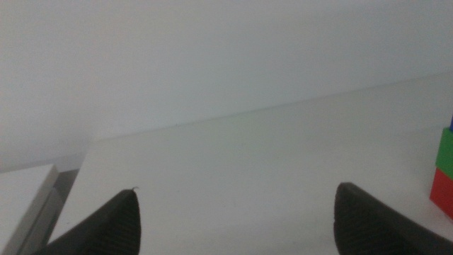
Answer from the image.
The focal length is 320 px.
How far must the fingertips go to be at the green cube?
Options: 588 millimeters | 320 millimeters
320 millimeters
